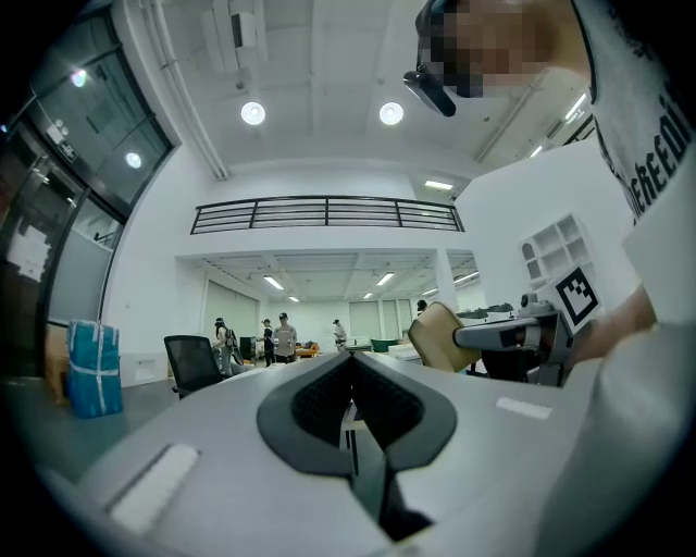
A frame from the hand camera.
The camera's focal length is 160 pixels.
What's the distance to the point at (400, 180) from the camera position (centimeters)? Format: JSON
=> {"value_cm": 386.7}
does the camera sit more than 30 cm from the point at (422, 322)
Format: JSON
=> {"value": false}
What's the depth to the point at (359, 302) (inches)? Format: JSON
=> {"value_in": 255.9}
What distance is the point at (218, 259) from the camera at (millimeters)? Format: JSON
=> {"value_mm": 3232}
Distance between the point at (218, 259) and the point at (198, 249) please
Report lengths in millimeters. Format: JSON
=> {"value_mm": 841}
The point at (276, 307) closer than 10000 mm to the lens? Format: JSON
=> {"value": true}
